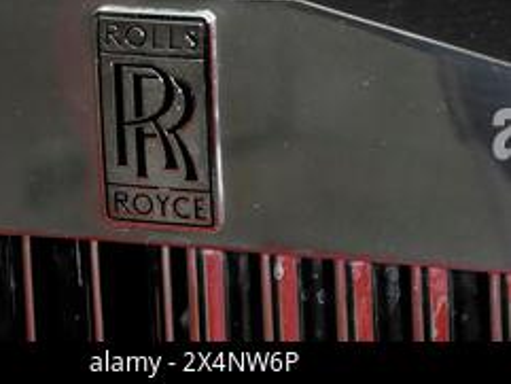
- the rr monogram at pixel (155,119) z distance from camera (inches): 39.7
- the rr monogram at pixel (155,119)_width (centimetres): 3.1
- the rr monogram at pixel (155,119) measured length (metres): 0.060
